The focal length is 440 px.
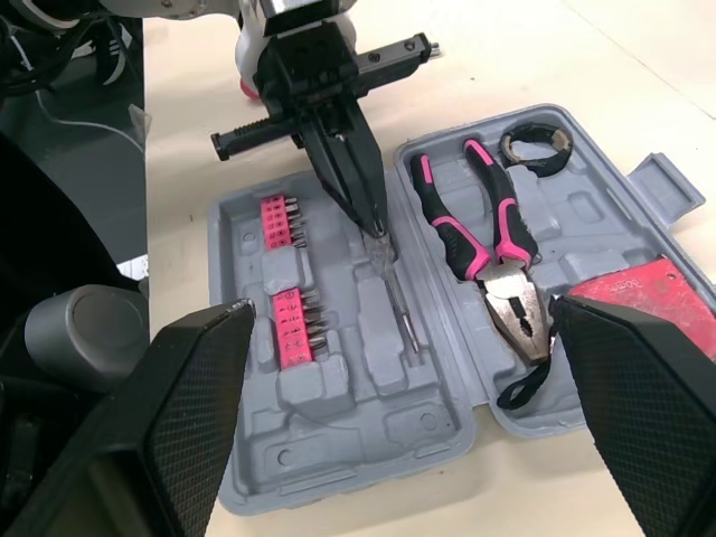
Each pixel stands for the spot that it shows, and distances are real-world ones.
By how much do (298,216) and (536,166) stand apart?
154 mm

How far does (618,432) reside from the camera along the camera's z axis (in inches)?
3.02

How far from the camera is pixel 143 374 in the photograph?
0.065 meters

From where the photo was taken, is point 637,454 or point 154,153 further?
point 154,153

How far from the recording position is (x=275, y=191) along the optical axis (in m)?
0.296

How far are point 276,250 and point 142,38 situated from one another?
41.0 centimetres

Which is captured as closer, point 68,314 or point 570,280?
point 570,280

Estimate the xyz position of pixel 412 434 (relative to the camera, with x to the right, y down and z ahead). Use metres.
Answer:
(0.026, 0.077, 0.214)

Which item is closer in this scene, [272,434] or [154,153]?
[272,434]

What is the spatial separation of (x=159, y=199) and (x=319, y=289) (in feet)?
0.593

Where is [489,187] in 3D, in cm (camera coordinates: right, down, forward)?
(8.1, -5.4, 27.0)

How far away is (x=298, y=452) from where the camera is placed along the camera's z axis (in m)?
0.216

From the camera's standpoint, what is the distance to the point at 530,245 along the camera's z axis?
0.782 feet

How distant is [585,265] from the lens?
0.227m

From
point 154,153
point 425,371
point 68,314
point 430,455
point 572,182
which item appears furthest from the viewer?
point 154,153

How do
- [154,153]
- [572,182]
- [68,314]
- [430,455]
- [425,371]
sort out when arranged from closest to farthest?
[430,455], [425,371], [572,182], [68,314], [154,153]

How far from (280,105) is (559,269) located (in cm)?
16.9

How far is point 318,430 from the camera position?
0.220 metres

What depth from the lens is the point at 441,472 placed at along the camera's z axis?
0.207m

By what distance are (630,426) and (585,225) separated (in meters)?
0.208

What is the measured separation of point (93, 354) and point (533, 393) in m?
0.305

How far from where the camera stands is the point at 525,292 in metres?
0.224

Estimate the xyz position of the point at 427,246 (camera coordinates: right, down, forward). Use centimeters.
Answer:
(3.9, -1.6, 24.9)
